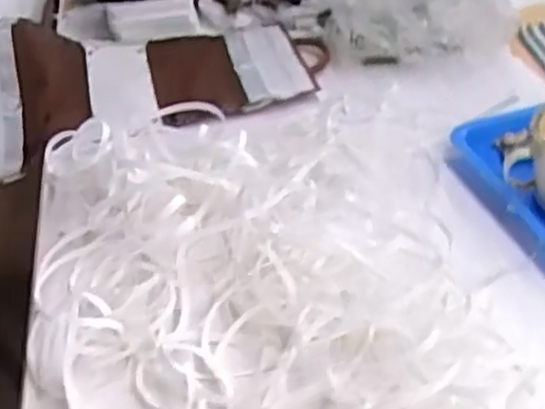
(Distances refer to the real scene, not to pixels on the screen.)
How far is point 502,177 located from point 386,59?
1.022 feet

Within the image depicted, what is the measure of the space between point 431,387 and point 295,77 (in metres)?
0.588

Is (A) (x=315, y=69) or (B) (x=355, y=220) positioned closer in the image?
(B) (x=355, y=220)

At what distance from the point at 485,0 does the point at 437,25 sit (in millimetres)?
83

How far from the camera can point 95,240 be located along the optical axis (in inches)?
31.79

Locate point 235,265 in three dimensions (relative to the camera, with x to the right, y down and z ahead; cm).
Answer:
(-3.6, 6.0, 72.0)

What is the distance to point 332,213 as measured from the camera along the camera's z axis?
2.404 feet

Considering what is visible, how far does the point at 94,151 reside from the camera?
0.840 metres

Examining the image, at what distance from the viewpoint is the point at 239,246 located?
2.395 ft

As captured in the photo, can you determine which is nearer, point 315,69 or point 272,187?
point 272,187

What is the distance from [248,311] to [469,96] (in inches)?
17.37

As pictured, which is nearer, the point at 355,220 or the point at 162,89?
the point at 355,220

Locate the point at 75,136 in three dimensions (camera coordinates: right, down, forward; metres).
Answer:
(-0.231, -0.080, 0.871)

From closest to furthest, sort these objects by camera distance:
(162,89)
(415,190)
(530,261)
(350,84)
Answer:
(530,261) < (415,190) < (350,84) < (162,89)

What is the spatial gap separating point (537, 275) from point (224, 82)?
578 millimetres

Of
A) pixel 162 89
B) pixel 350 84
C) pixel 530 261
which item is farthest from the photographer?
pixel 162 89

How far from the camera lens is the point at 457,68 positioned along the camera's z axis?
939mm

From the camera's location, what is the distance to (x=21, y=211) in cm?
108.7

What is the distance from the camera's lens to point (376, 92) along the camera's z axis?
90.3 centimetres

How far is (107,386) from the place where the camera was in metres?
0.634

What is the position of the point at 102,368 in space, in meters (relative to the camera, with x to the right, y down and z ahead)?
(-0.147, 0.142, 0.646)

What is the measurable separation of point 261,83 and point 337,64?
111 mm

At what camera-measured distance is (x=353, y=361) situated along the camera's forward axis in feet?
2.055
